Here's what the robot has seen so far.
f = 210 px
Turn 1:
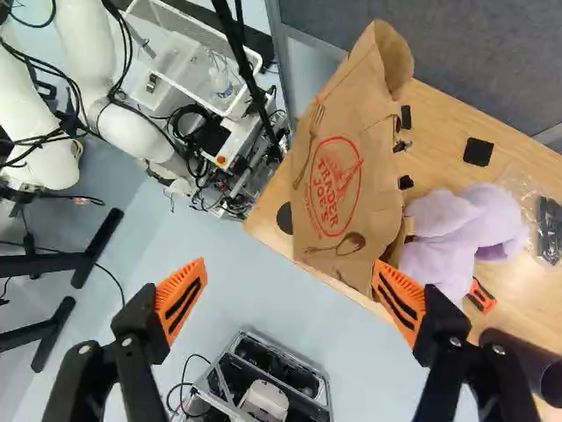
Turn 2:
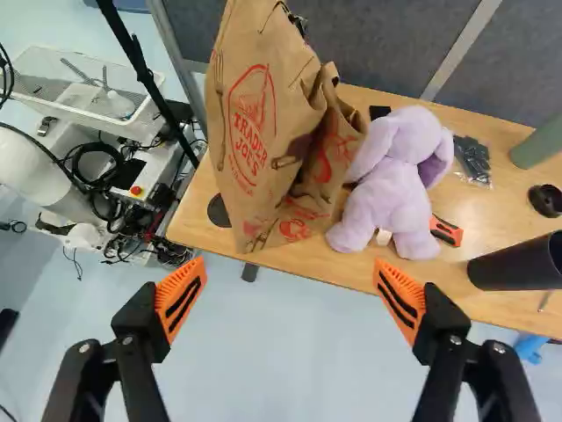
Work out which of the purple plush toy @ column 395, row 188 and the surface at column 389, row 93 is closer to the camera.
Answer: The purple plush toy @ column 395, row 188.
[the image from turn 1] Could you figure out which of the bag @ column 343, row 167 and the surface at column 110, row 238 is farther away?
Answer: The surface at column 110, row 238.
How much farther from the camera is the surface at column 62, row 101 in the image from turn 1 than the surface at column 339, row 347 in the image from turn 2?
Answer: 0.41 m.
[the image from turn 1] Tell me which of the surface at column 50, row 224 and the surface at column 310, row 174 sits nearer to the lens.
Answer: The surface at column 310, row 174.
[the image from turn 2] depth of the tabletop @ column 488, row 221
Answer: 0.49 m.
